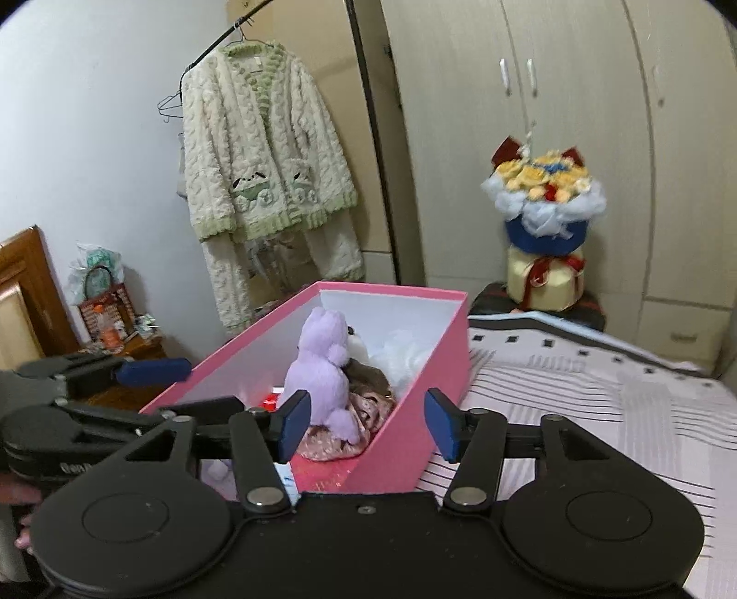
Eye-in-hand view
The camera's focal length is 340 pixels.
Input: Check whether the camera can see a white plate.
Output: Nope
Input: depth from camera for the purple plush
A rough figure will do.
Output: Roughly 28cm.
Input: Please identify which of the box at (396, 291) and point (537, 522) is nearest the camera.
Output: That would be point (537, 522).
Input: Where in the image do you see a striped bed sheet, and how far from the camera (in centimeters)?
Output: (599, 415), 30cm
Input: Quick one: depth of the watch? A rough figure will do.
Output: There isn't a watch in this view.
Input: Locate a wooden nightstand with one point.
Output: (146, 350)
